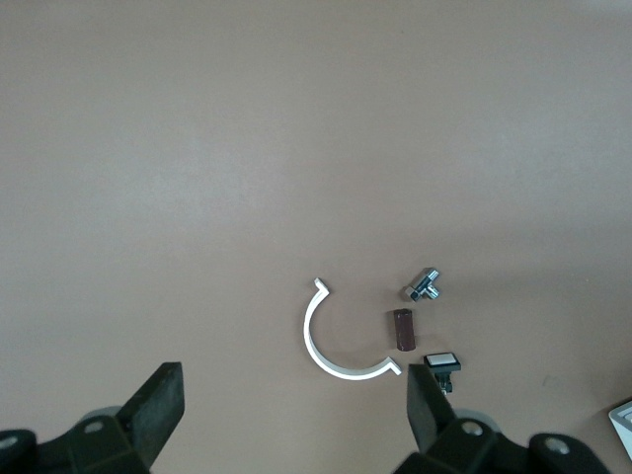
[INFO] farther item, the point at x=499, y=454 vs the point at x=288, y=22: point at x=288, y=22
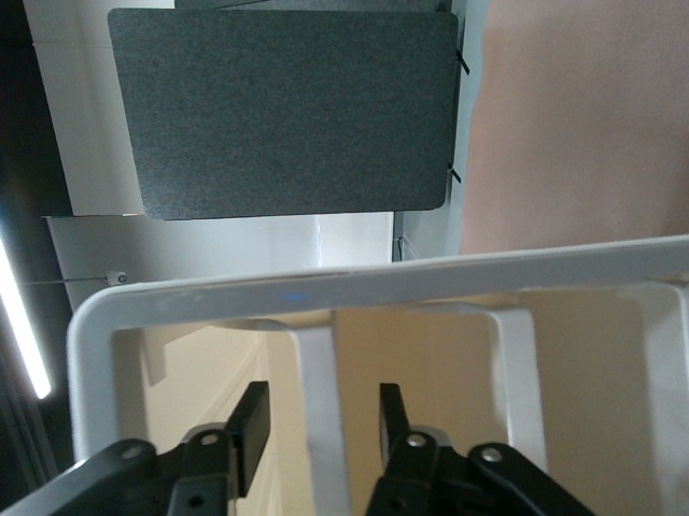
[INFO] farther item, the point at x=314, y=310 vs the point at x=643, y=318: point at x=643, y=318
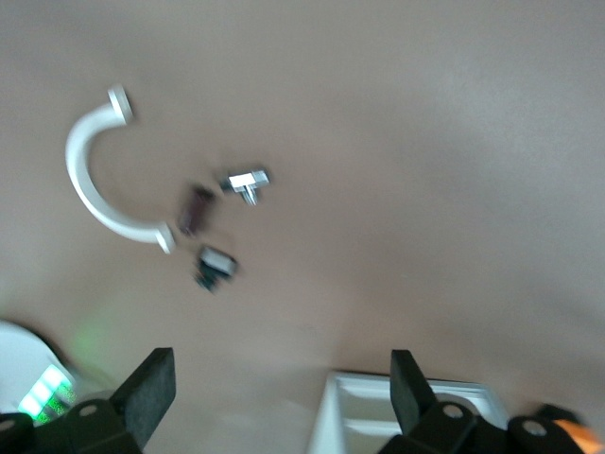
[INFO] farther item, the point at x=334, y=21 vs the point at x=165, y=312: point at x=165, y=312
